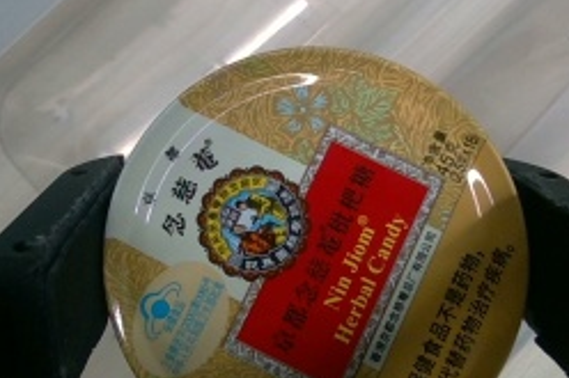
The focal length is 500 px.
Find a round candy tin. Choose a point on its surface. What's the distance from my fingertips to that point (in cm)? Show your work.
Where the fingertips would meet: at (304, 189), depth ≈ 11.4 cm
Round candy tin: at (317, 253), depth ≈ 7.8 cm
Ahead = object depth - fingertip depth = 7.8 - 11.4 = -3.6 cm
Right of the fingertips ≈ -0.1 cm
Down from the fingertips ≈ 0.8 cm
Distance = √(ahead² + right² + down²) = √((-3.6)² + (-0.1)² + 0.8²) = 3.7 cm
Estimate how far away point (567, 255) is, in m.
0.077
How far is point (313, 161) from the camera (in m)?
0.079
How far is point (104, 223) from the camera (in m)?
0.085
